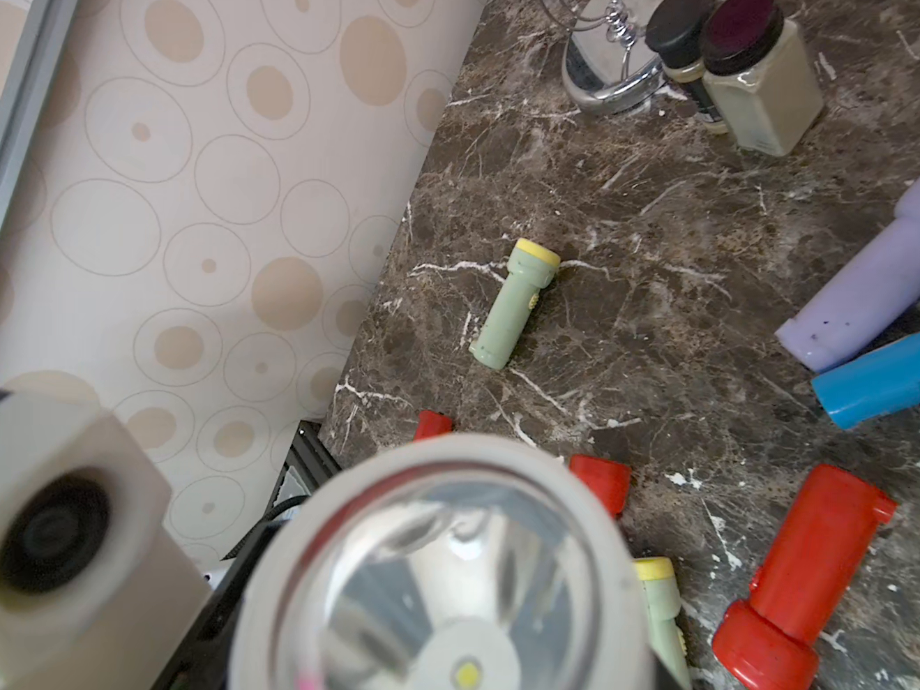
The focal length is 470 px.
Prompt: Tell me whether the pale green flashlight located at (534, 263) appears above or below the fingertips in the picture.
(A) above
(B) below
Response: A

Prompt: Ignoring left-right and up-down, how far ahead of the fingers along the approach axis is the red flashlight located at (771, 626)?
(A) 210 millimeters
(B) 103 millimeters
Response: B

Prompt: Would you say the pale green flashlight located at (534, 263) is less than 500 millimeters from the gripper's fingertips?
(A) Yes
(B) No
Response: A

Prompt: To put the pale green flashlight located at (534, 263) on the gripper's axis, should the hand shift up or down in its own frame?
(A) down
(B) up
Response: A

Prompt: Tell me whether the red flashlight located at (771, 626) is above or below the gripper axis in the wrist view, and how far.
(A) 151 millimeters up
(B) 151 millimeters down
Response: B

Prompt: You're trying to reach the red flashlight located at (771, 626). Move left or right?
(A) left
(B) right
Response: B

